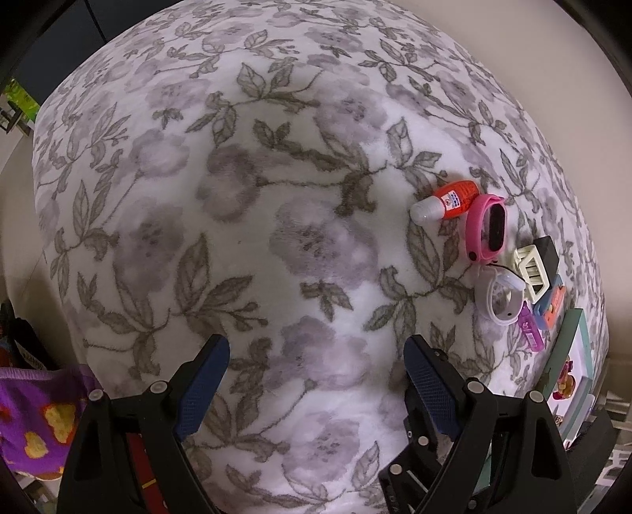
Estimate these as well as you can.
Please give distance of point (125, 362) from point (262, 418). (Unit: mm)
About 116 mm
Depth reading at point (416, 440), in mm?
About 119 mm
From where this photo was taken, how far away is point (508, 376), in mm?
About 181 mm
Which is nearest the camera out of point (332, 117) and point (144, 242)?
Point (144, 242)
